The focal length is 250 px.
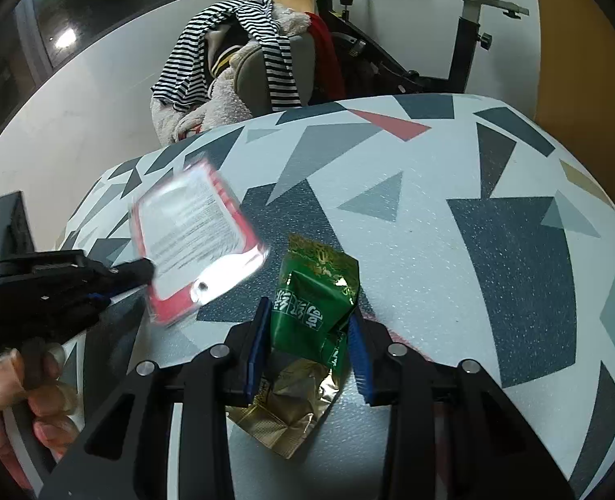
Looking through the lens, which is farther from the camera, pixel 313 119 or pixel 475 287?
pixel 313 119

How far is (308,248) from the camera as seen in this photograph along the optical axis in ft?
0.399

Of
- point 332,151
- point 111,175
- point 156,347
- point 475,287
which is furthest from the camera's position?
point 111,175

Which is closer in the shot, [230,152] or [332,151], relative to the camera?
[332,151]

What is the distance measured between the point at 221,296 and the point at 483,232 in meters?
0.191

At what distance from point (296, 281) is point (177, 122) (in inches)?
32.65

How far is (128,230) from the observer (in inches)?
10.47

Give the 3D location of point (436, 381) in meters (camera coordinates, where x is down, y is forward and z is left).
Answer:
(0.043, 0.065, -0.041)

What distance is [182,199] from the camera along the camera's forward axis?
0.251 metres

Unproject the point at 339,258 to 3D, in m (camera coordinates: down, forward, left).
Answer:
(0.004, 0.120, -0.015)

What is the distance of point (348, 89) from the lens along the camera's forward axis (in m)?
0.755

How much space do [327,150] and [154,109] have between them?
834 millimetres

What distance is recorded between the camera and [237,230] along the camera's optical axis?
20.3 centimetres

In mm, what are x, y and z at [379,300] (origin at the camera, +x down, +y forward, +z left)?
(29, 137, -41)

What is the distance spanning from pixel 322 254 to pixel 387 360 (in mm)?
61

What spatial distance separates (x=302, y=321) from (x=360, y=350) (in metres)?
0.030

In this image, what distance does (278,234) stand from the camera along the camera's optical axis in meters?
0.191

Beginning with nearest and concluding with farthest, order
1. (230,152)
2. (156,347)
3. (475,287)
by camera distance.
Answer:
(475,287) < (156,347) < (230,152)

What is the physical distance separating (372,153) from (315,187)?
72 mm

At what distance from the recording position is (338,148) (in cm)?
25.0

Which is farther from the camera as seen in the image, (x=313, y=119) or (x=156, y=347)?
(x=313, y=119)

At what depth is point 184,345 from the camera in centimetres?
14.8

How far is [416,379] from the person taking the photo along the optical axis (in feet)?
0.206
